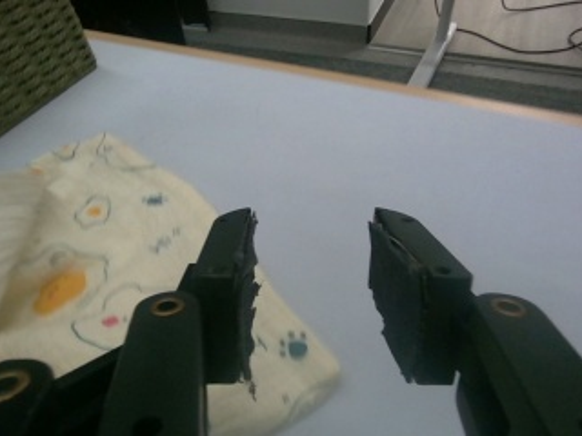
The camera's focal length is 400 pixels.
pixel (322, 42) camera depth: 165.6 cm.
pixel (470, 158) distance to camera: 28.9 cm.
pixel (42, 142) camera distance: 34.9 cm.
